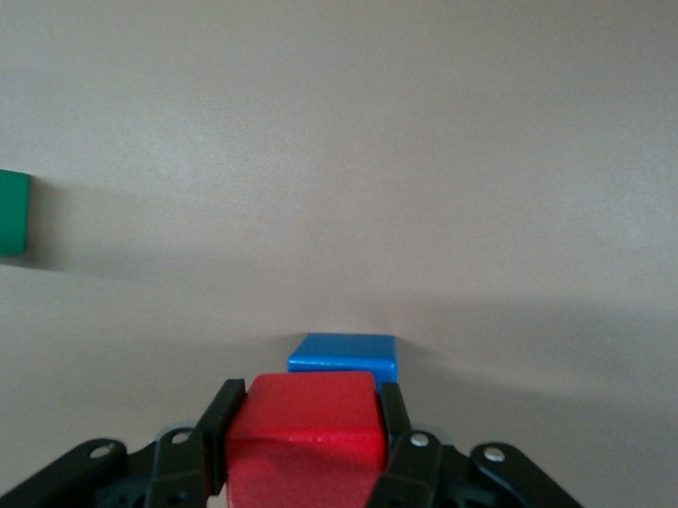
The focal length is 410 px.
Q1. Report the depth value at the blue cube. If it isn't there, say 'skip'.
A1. 18.9 centimetres

